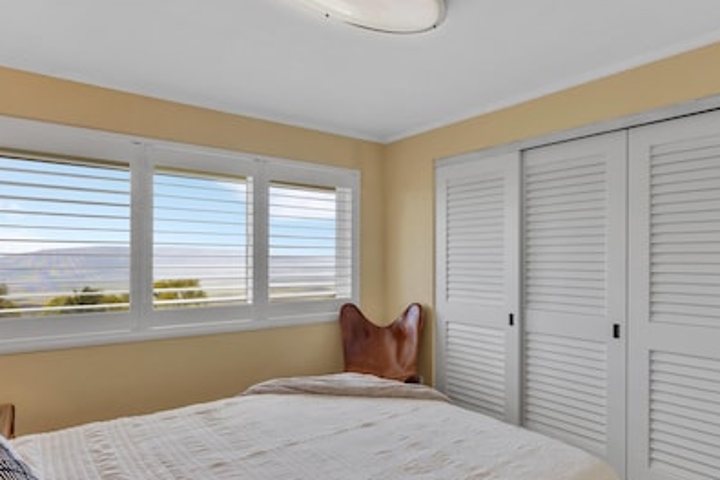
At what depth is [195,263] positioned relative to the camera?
317 centimetres

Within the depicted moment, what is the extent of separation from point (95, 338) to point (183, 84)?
158 cm

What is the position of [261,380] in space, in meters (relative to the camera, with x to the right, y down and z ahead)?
(-0.69, 1.01, 3.36)

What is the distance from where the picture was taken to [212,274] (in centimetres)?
323

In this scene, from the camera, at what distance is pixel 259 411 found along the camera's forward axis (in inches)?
82.5

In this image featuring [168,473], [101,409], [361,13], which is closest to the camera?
[168,473]

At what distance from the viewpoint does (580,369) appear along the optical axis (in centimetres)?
268

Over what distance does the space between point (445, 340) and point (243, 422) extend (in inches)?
75.2

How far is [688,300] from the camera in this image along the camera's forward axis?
2.24 m

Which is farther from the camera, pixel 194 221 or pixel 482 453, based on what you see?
pixel 194 221

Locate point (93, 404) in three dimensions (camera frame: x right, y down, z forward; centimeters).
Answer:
(-152, 95, 277)

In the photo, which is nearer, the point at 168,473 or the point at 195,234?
the point at 168,473

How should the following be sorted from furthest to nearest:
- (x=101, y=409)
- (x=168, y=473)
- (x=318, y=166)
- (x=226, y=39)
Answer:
1. (x=318, y=166)
2. (x=101, y=409)
3. (x=226, y=39)
4. (x=168, y=473)

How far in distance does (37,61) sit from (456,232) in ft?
8.86

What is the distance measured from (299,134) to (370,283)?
1353 mm

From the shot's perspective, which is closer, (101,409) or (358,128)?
(101,409)

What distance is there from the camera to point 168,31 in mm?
2261

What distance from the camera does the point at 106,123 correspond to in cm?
288

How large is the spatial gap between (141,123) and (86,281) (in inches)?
39.6

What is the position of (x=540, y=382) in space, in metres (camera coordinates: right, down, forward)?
(1.18, 0.92, 2.90)

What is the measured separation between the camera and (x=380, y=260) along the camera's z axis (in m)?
4.05

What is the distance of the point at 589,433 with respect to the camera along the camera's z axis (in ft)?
8.62

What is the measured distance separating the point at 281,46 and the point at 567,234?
6.37 ft
